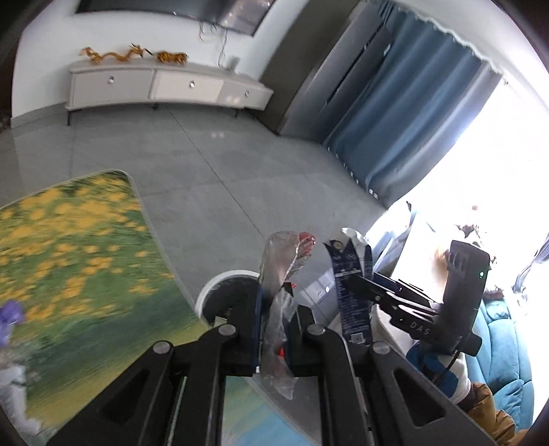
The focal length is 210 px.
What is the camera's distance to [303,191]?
4.953 ft

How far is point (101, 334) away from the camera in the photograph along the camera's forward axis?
5.46 inches

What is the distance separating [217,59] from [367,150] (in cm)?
181.2

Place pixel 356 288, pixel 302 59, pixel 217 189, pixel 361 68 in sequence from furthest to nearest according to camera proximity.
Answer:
pixel 361 68 > pixel 302 59 > pixel 217 189 > pixel 356 288

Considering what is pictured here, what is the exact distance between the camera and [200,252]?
0.796m

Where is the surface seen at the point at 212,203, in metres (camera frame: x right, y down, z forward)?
(-0.301, -0.098, 1.004)

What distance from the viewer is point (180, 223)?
84.0 cm

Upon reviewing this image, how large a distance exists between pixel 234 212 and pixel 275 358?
3.200 feet

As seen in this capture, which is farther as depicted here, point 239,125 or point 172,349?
point 239,125

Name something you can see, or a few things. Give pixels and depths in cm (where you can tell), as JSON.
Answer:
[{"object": "white-rimmed trash bin", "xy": [219, 287], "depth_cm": 48.3}, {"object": "crumpled clear plastic wrapper", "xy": [280, 294]}, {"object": "purple scrap", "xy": [10, 315]}]

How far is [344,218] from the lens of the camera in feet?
5.129

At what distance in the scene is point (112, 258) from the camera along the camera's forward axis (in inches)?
7.75

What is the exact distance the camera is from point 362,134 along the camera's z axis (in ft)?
7.027

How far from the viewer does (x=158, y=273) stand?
0.715ft

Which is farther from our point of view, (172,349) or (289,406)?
(289,406)

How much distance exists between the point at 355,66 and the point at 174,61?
1.706 m

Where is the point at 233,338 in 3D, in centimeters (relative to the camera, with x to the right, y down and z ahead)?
(-1.5, 4.3, 7.1)

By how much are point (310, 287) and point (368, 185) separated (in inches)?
68.27
